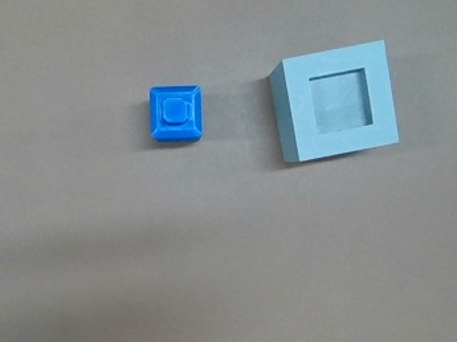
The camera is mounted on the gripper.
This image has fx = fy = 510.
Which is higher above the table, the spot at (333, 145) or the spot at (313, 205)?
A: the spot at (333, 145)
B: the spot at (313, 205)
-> A: the spot at (333, 145)
